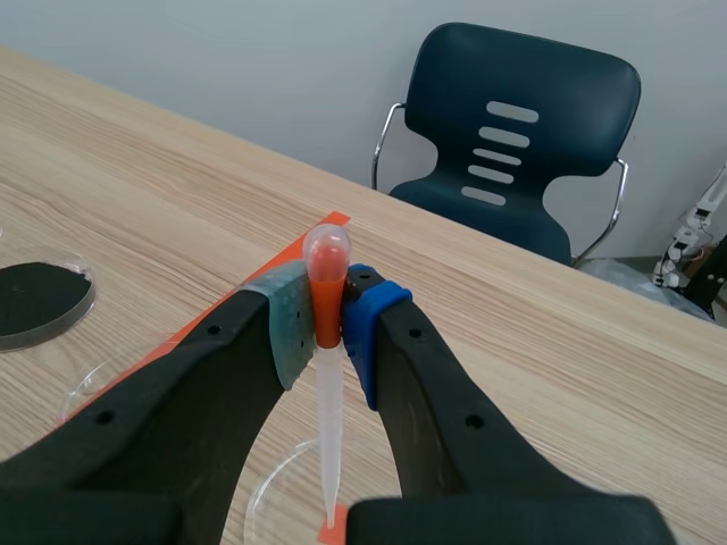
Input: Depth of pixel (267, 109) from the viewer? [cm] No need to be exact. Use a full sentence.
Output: Pixel (267, 109) appears at a camera distance of 103 centimetres.
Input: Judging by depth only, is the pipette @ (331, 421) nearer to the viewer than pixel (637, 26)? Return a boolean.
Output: True
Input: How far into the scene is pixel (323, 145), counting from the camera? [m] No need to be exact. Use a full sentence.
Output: Along the camera's viewing axis, pixel (323, 145) is 1.11 metres out.
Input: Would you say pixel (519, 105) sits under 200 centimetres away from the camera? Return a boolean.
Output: True
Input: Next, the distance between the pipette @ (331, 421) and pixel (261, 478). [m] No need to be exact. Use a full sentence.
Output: The actual distance between the pipette @ (331, 421) and pixel (261, 478) is close to 0.13 metres.
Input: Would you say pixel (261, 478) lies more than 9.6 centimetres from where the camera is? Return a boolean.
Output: True
